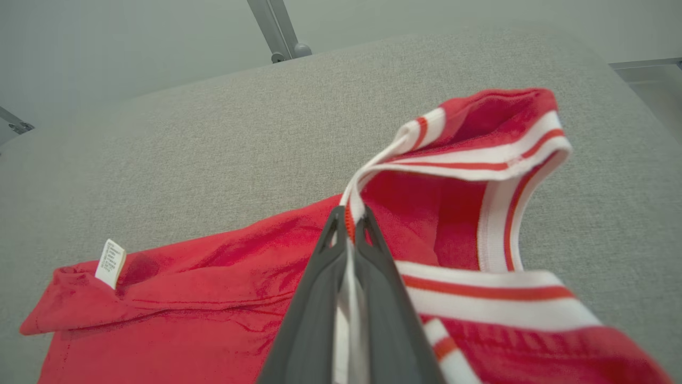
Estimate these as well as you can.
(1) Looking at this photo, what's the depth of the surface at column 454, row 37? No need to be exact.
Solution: About 31 cm from the camera.
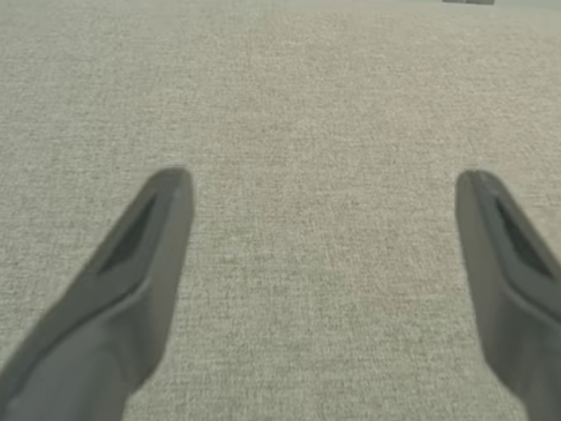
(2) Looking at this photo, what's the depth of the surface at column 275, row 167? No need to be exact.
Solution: About 29 cm from the camera.
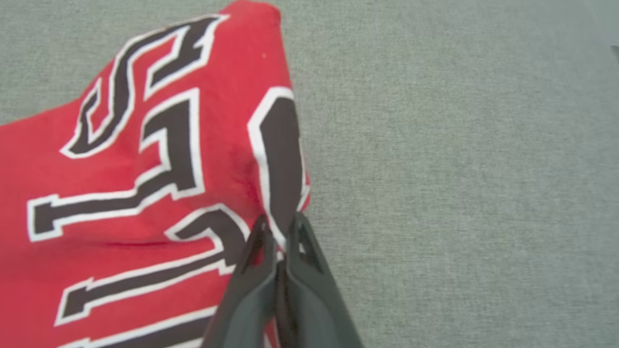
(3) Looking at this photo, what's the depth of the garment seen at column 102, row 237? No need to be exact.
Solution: About 15 cm from the camera.
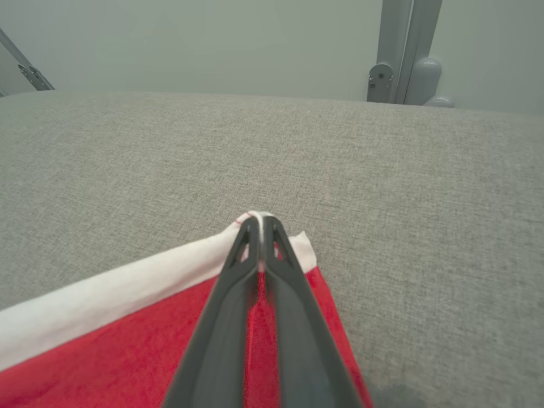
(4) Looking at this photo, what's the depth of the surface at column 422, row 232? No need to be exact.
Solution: About 12 cm from the camera.
